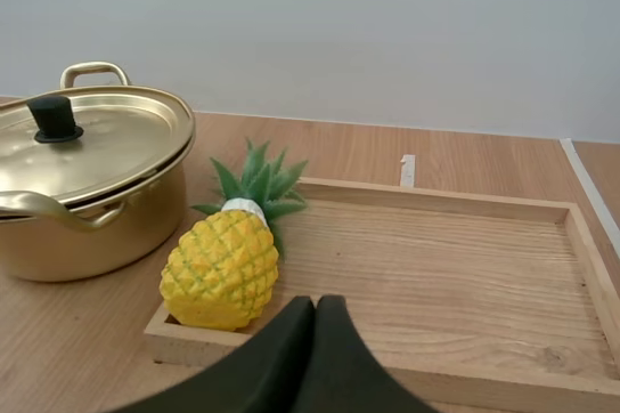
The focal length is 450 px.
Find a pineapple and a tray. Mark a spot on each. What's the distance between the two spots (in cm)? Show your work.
Pineapple: pixel (221, 270), depth ≈ 21.9 cm
Tray: pixel (482, 298), depth ≈ 27.9 cm
Difference in the image plane ≈ 14.7 cm
Depth difference = 27.9 − 21.9 = 6.0 cm
Distance = √(difference in the image plane² + depth difference²) = √(14.7² + 6.0²) = 15.9 cm
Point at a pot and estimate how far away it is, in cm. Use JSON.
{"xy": [92, 155], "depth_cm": 28.2}
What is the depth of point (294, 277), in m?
0.289
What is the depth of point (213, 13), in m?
0.440
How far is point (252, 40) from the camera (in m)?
0.451
